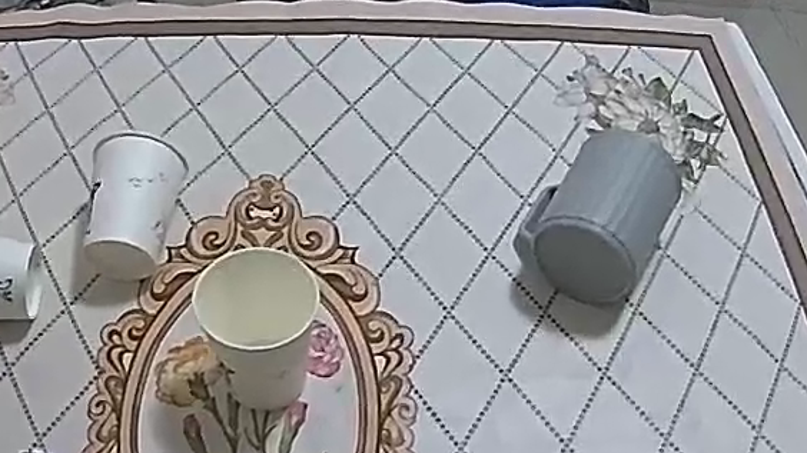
1. Which way, left or right in the camera's view, would the grey mug at pixel (591, 229) move if kicked on the side turned away from the white paper cup at pixel (256, 295)?
left
2. If the white paper cup at pixel (256, 295) started tipping sideways toward the grey mug at pixel (591, 229), which side of the white paper cup at pixel (256, 295), right or left as the camera sees it, would need a brace?
right
